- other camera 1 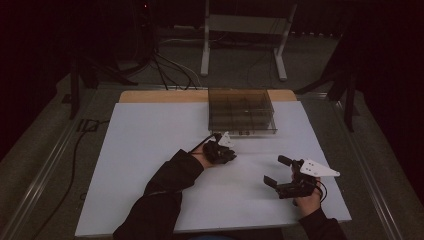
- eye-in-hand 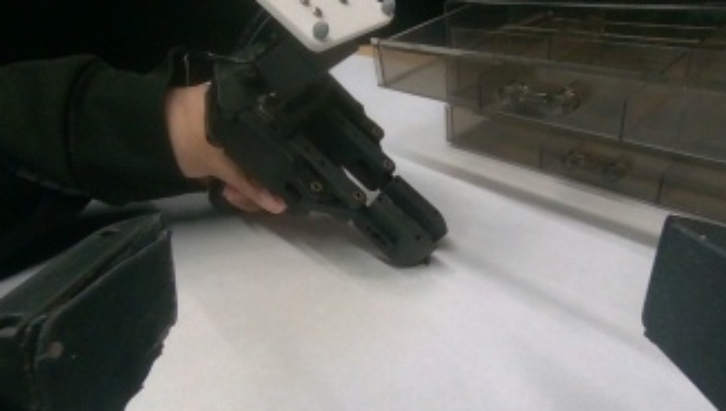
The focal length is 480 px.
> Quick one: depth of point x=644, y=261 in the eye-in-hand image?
23.8 centimeters
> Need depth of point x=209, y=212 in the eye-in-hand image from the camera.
33.1 centimeters
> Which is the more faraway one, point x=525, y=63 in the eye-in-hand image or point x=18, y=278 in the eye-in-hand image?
point x=18, y=278 in the eye-in-hand image
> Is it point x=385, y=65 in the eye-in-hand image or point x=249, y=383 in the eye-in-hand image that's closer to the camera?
point x=249, y=383 in the eye-in-hand image
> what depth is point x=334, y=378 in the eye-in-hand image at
20.0 centimeters
